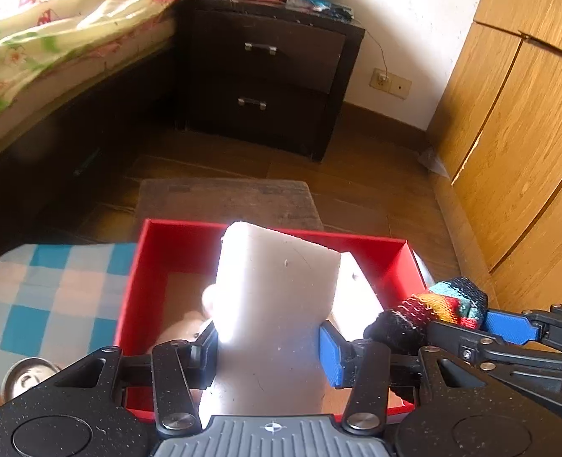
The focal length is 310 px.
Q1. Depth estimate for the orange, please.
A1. Can't see any orange

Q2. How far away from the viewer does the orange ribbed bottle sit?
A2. Orange ribbed bottle not found

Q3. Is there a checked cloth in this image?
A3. Yes

